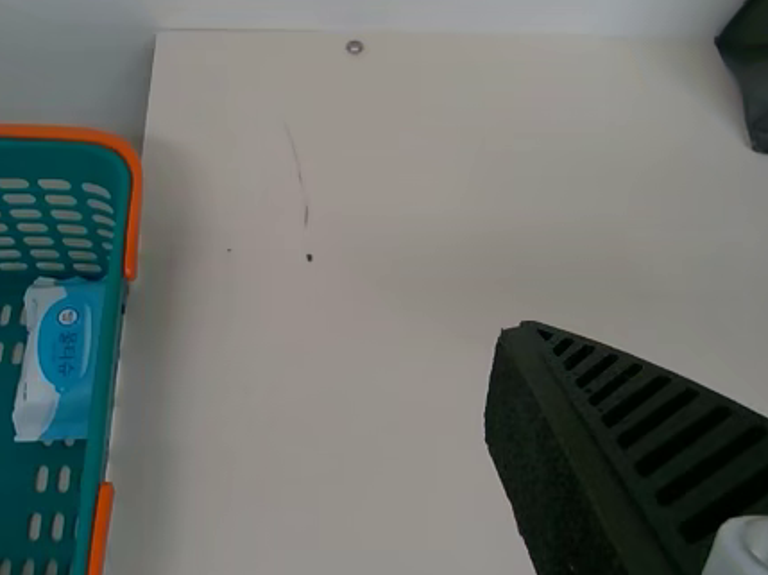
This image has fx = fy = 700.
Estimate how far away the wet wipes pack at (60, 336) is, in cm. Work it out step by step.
Actual span ≈ 13.1 cm
Opposite edges: (49, 439), (66, 282)
Span in pixels = √((66 − 49)² + (439 − 282)²) = 158 px
Distance from the camera = focal length × actual span ÷ span in pixels = 700 × 13.1 ÷ 158 = 58.0 cm
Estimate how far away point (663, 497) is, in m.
0.077
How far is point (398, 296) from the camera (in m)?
0.491
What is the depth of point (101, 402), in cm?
39.1
